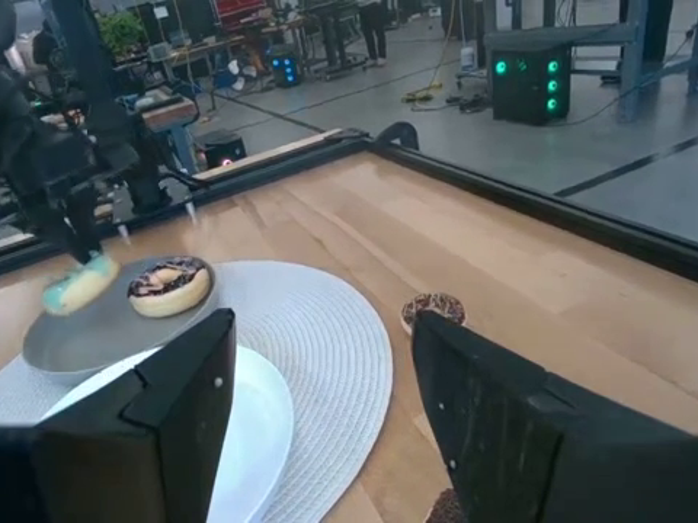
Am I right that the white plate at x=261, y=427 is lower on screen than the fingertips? Yes
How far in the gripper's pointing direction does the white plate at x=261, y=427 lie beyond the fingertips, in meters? 0.151 meters
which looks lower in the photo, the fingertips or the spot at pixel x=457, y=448 The spot at pixel x=457, y=448
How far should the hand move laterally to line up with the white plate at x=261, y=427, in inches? Left: 1.0 inches
